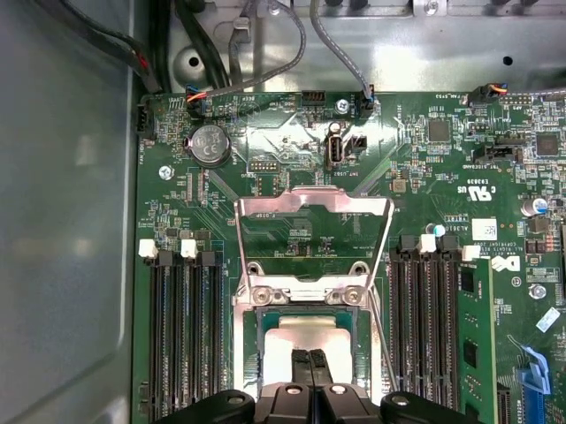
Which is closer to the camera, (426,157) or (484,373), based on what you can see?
(484,373)

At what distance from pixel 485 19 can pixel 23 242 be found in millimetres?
257

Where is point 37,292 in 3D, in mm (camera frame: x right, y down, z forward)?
(-82, 25, 116)

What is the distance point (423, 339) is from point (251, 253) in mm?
98

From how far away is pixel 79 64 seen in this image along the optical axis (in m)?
0.141

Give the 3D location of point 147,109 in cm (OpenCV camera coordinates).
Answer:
(-7.0, -5.6, 18.2)

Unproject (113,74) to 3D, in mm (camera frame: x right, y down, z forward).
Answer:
(-82, -69, 168)

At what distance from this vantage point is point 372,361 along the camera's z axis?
17.8 cm

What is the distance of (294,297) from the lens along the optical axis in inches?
6.94

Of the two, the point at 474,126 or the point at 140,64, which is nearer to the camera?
the point at 140,64

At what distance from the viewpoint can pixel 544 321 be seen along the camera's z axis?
18.0 cm

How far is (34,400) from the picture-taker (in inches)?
4.49

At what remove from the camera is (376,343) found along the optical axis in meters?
0.178

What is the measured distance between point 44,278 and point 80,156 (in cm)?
5.1

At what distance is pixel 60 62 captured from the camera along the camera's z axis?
12.9cm

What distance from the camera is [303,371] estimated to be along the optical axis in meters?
0.126

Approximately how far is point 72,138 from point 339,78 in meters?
0.143

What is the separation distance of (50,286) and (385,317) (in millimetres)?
149

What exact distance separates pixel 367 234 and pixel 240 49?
13.2 centimetres

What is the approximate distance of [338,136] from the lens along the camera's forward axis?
0.174 meters
